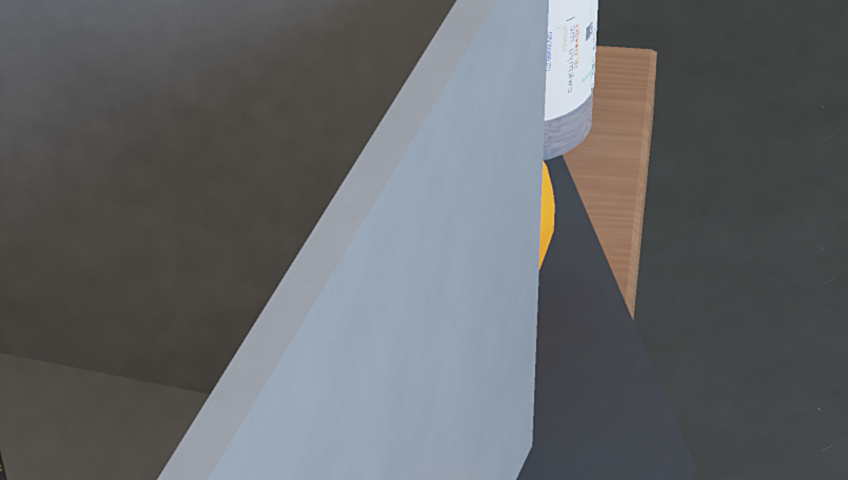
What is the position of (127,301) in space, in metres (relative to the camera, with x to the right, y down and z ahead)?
(-0.084, 0.017, 0.934)

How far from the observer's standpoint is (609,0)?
2728 mm

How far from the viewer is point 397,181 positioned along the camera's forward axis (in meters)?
0.735

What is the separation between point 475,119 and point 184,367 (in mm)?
178

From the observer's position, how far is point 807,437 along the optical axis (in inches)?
87.59

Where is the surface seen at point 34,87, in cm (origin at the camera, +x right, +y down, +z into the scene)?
(-10.7, -4.2, 90.4)

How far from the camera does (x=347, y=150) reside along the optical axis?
88.4 centimetres

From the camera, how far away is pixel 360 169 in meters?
0.731

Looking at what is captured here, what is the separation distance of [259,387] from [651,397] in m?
0.305

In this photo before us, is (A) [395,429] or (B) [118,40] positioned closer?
(A) [395,429]

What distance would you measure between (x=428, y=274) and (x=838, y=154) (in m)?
1.782

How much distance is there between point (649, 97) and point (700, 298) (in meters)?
1.278

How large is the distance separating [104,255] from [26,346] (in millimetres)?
45

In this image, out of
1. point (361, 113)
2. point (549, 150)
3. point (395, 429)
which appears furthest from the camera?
point (549, 150)

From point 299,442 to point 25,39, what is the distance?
0.239m

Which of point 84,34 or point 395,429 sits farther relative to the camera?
point 84,34

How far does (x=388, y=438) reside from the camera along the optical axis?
768 millimetres

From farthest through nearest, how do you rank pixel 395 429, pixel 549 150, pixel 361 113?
1. pixel 549 150
2. pixel 361 113
3. pixel 395 429

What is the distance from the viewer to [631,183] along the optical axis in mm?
1047

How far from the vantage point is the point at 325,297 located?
2.278ft

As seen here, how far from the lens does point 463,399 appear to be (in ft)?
2.744

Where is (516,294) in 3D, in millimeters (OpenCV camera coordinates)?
(25, 14, 875)

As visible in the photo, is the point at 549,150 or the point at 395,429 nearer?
the point at 395,429
